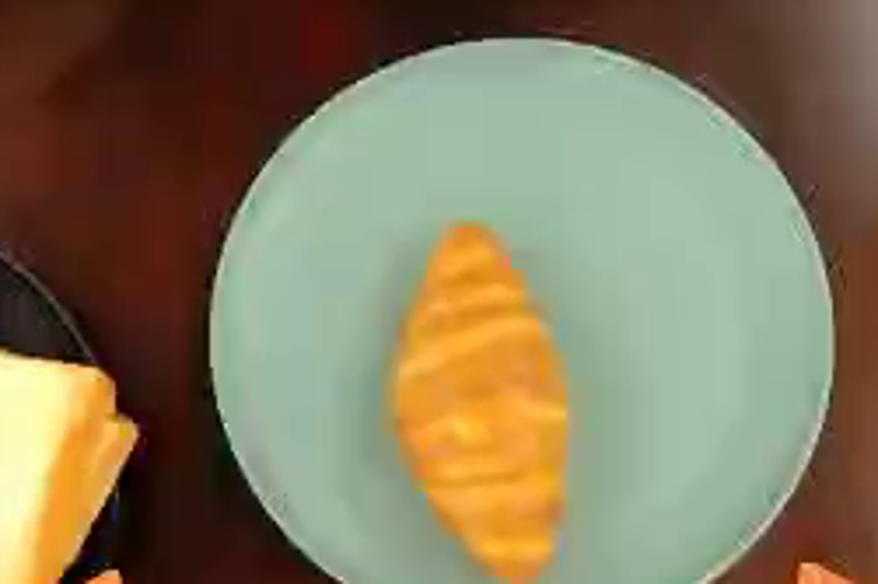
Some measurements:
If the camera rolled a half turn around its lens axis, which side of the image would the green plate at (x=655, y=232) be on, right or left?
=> Left
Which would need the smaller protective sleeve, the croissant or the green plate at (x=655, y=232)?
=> The croissant
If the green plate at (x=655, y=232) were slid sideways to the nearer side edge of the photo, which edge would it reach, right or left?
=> Right
